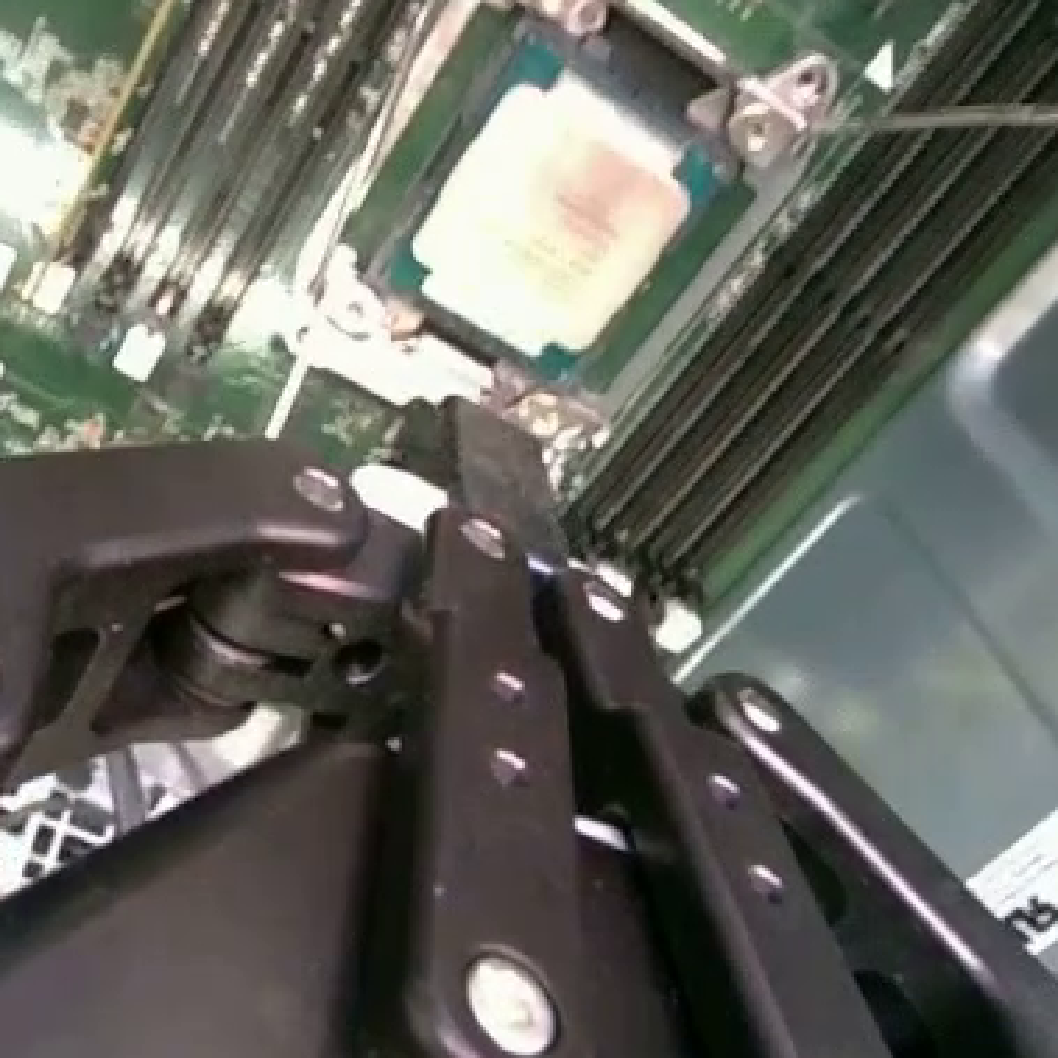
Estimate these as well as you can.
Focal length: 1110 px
Q: If the camera had to face the socket squarely, which way would it rotate, left or right?
[A] right
[B] left
A: [A]
Q: If paper is unrolled rightward across the image from beyond both, which of the cpu or the socket vanishes under it first?
[A] the cpu
[B] the socket
A: [A]
